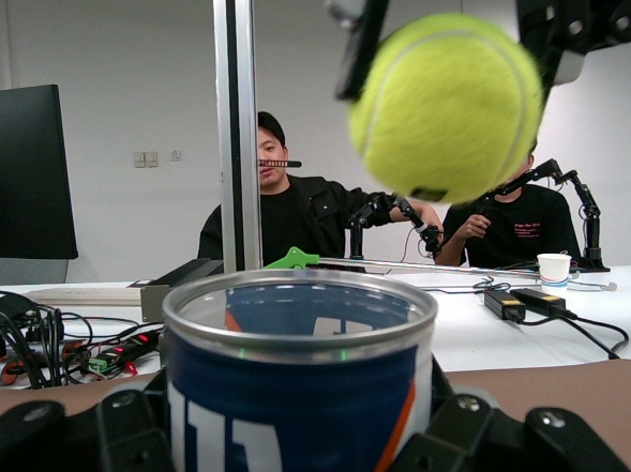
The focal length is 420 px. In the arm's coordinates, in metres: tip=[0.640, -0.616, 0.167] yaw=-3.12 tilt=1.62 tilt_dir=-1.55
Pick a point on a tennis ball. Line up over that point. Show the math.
Tennis ball: at (445, 118)
Spot straight below the gripper: (309, 376)
Gap right in the picture ≈ 0.069 m
Gap up in the picture ≈ 0.055 m
Picture right, in the arm's axes = (cos(yaw), sin(yaw)) = (cos(-3.12), sin(-3.12)) = (-1.000, -0.022)
Picture up, in the arm's axes = (-sin(yaw), cos(yaw)) = (0.022, -1.000)
Move = gap right × picture right + gap up × picture up = 0.069 × (-1.000, -0.022) + 0.055 × (0.022, -1.000) = (-0.068, -0.057) m
Target = tip + move = (0.640, -0.616) + (-0.068, -0.057) = (0.572, -0.673) m
Distance to move = √((-0.068)² + (-0.057)²) = 0.089 m
Lined up already (within 0.02 m)? 0.089 ≥ 0.02, so no
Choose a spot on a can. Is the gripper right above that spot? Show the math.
Can: at (300, 369)
Spot straight below the gripper: (309, 376)
Gap right in the picture ≈ 0.003 m
Gap up in the picture ≈ -0.074 m
Picture right, in the arm's axes = (cos(yaw), sin(yaw)) = (cos(-3.12), sin(-3.12)) = (-1.000, -0.022)
Picture up, in the arm's axes = (-sin(yaw), cos(yaw)) = (0.022, -1.000)
Move = gap right × picture right + gap up × picture up = 0.003 × (-1.000, -0.022) + (-0.074) × (0.022, -1.000) = (-0.005, 0.074) m
Target = tip + move = (0.640, -0.616) + (-0.005, 0.074) = (0.635, -0.542) m
Distance to move = √((-0.005)² + 0.074²) = 0.074 m
Lined up (within 0.02 m)? 0.074 ≥ 0.02, so no
